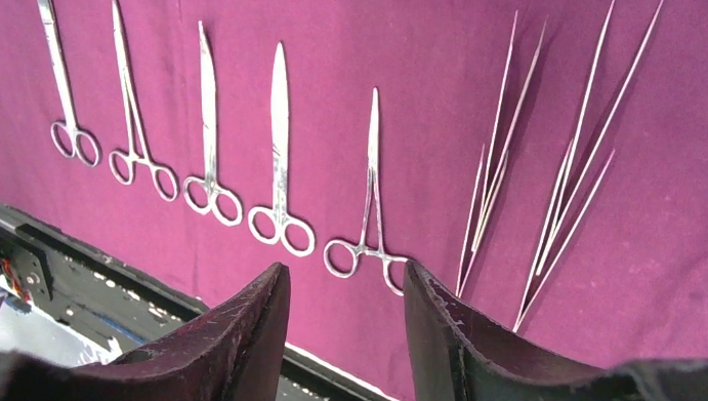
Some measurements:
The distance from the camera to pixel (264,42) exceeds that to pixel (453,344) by 165 mm.
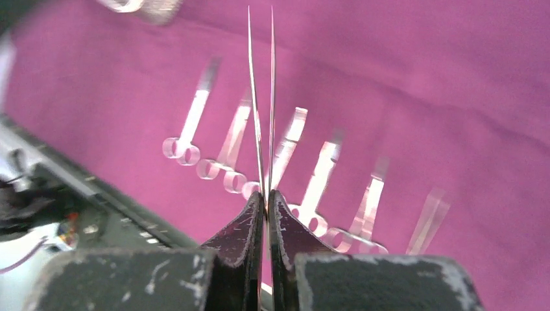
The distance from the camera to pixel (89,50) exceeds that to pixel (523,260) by 198 mm.
